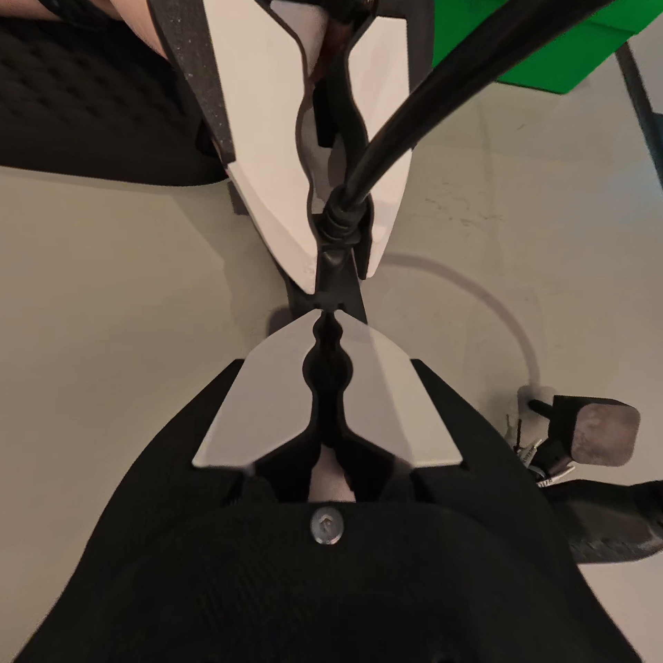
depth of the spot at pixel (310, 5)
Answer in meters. 0.097 m.
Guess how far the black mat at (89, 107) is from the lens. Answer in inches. 6.0 in.
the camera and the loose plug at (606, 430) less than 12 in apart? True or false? True.
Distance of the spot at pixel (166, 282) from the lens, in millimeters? 158 mm.
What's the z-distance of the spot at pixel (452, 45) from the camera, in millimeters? 221 mm.
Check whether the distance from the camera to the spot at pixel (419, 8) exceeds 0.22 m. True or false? False.
